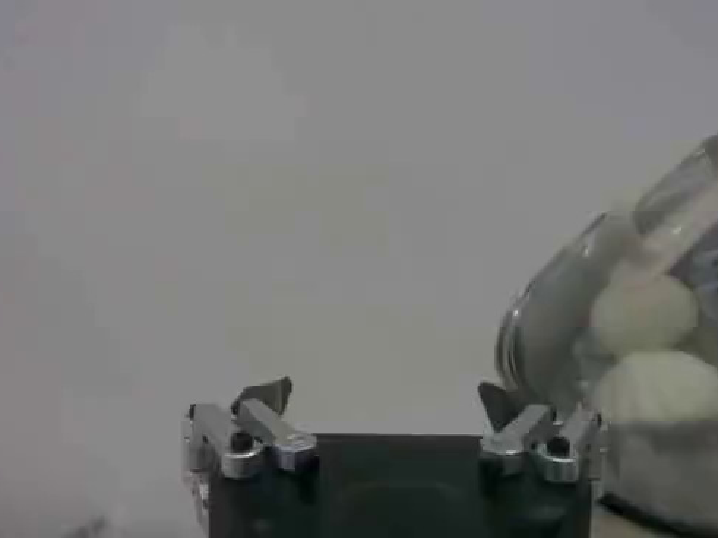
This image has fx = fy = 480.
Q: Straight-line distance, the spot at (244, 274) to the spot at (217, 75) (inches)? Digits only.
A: 7.6
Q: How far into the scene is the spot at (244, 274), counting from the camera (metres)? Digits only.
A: 0.489
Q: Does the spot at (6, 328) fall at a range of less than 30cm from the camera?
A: no
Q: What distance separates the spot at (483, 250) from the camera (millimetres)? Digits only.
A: 498
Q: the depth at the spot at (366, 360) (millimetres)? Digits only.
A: 512
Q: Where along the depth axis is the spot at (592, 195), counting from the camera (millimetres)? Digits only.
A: 479
